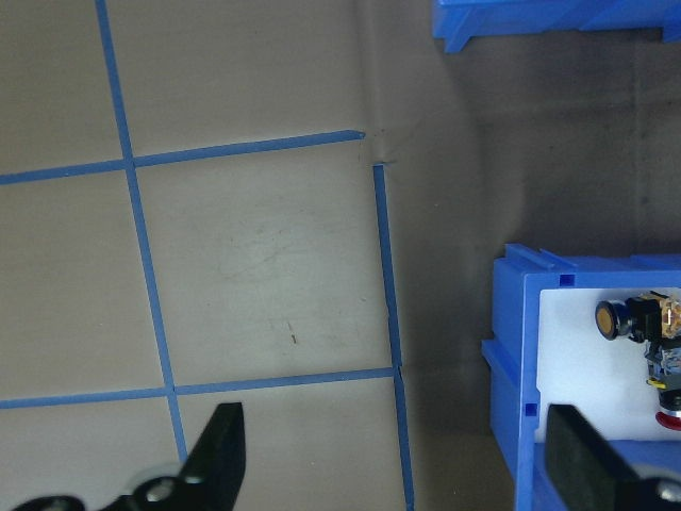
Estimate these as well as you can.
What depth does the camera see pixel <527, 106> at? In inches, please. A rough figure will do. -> approx. 18 inches
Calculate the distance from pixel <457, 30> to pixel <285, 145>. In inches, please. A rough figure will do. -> approx. 7 inches
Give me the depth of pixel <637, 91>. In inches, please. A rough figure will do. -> approx. 17 inches
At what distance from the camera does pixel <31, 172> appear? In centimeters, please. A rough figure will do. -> approx. 49 centimeters
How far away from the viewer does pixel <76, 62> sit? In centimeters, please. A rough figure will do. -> approx. 47 centimeters
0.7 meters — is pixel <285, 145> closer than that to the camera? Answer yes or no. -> yes
